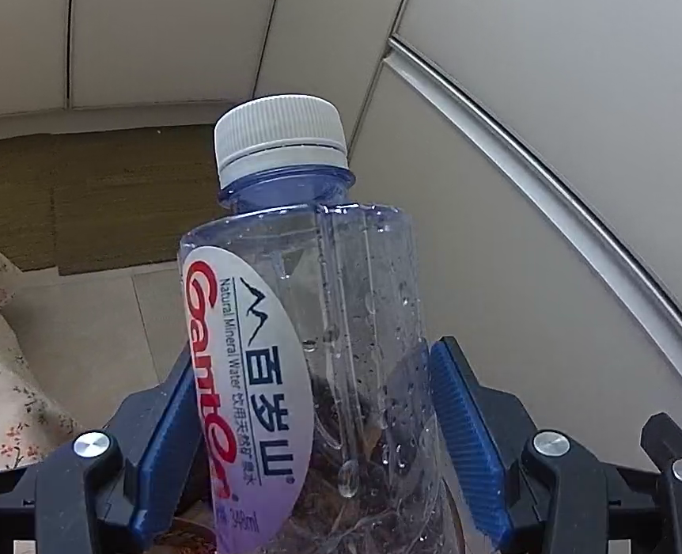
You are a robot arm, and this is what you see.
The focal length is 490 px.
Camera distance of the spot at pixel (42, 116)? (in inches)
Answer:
about 31.6 in
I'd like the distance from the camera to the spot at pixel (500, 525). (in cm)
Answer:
about 6.9 cm
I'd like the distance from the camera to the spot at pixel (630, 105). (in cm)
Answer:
about 34.3 cm
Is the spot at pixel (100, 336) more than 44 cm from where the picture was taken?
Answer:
yes
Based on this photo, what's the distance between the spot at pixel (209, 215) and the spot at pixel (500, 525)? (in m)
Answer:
about 0.843 m
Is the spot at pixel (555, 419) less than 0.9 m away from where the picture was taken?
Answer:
yes
